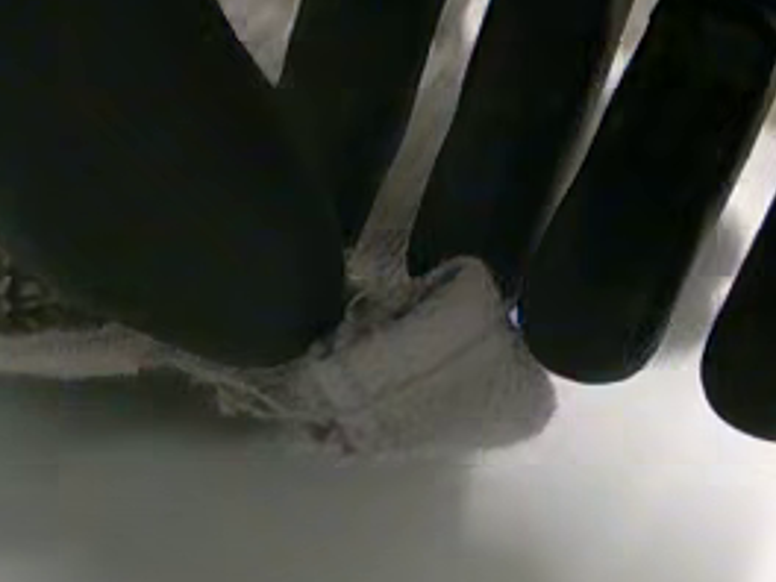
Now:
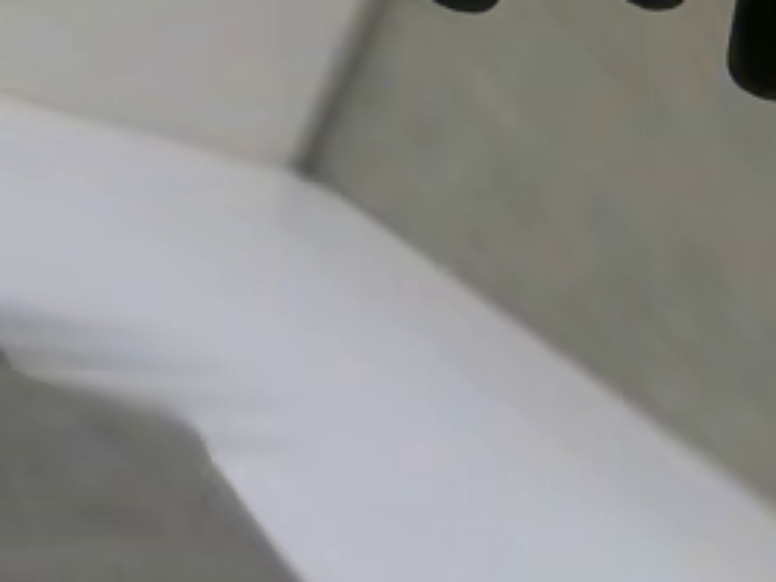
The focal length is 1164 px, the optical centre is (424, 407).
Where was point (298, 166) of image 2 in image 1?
out of view
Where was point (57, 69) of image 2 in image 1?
out of view
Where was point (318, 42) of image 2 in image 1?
out of view
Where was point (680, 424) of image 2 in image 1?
out of view
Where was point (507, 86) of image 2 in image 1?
out of view
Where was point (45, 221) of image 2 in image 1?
out of view
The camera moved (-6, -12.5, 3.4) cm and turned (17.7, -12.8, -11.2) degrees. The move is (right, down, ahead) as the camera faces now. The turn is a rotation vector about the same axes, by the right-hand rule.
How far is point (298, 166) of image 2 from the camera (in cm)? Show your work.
Match in image 1: out of view, so can't triangulate
Depth ≈ 94.5 cm
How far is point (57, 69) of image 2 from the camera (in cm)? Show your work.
Match in image 1: out of view, so can't triangulate
Depth ≈ 75.1 cm
